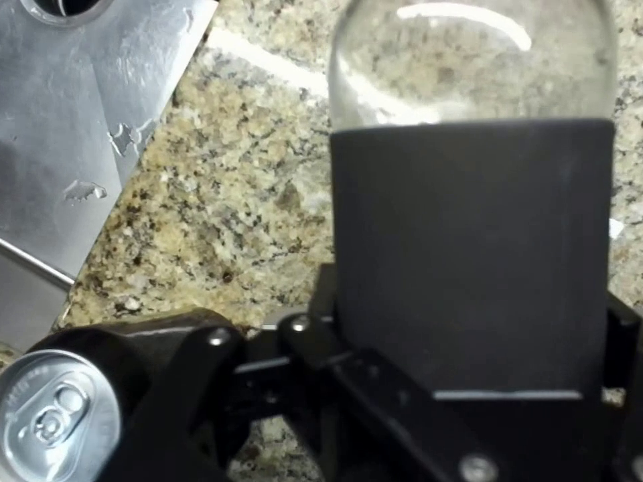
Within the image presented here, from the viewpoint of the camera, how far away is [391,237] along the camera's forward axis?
10.9 centimetres

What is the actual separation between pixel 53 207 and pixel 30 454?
1.281 feet

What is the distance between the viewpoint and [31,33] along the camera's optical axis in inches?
21.47

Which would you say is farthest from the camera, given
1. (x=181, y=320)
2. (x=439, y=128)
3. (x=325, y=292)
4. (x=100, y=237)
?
(x=100, y=237)

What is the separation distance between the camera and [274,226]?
30.5 centimetres

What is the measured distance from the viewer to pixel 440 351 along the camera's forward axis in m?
0.109

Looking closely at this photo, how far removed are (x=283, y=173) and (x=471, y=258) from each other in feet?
0.702

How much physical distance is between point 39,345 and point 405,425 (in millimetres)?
166

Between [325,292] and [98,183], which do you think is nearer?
[325,292]

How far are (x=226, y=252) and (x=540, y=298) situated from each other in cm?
23.0

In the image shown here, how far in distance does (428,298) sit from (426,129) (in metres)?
0.037

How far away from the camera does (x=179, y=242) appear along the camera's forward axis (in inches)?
12.44

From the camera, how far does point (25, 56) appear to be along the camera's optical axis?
21.44 inches

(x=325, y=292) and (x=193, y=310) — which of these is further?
(x=193, y=310)

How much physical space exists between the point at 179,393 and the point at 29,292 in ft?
1.606

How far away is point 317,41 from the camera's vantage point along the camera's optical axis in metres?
0.307

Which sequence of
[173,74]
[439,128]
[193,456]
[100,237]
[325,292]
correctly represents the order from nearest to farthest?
[193,456] < [439,128] < [325,292] < [100,237] < [173,74]

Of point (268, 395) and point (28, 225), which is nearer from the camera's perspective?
point (268, 395)

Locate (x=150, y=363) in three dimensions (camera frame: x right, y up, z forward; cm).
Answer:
(-7.0, -5.0, 20.8)

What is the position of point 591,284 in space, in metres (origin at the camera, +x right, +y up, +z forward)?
(0.063, -0.010, 0.110)

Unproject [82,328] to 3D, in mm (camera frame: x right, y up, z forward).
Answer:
(-96, -35, 207)

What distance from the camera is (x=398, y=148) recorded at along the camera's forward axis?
4.15 inches

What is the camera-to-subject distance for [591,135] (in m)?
0.102
